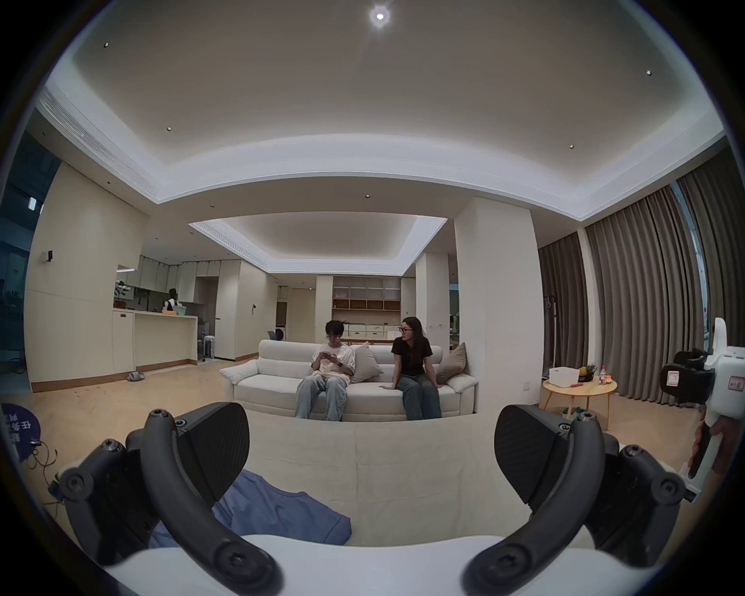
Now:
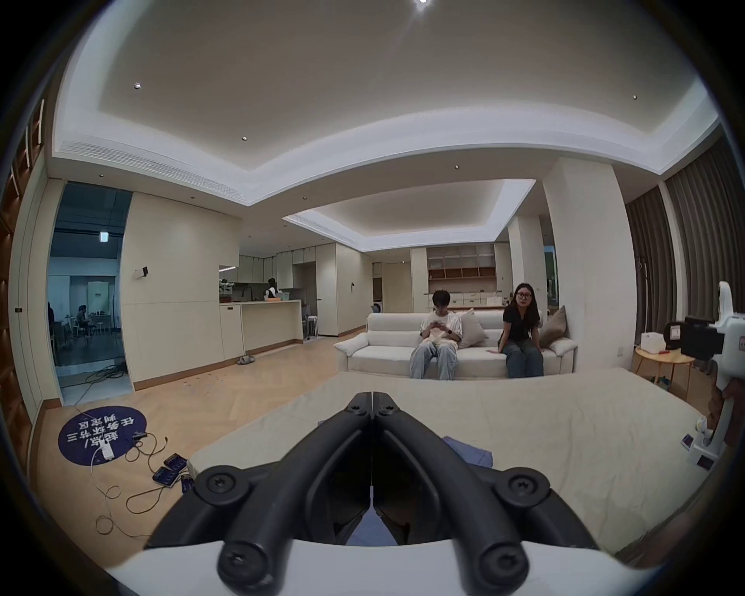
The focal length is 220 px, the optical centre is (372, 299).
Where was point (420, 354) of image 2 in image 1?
[306, 388]
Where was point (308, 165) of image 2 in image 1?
[222, 171]
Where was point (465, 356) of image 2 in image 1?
[356, 391]
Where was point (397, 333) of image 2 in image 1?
[288, 363]
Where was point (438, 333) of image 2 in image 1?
[327, 365]
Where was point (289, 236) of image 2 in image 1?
[194, 245]
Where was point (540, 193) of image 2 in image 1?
[450, 231]
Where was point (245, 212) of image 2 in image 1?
[153, 210]
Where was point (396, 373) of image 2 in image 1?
[282, 406]
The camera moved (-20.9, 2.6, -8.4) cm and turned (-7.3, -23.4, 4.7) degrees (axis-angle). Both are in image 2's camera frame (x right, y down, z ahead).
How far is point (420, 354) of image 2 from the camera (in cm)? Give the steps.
In image 1: (306, 388)
Lens distortion: too large to triangulate
Estimated depth ≈ 200.8 cm
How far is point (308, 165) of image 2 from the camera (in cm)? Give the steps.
In image 1: (222, 171)
Lens distortion: too large to triangulate
Estimated depth ≈ 226.1 cm
